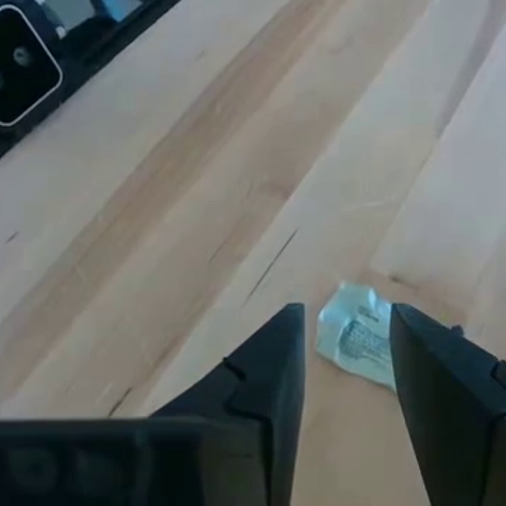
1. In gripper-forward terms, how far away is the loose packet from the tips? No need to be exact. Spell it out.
Five centimetres.
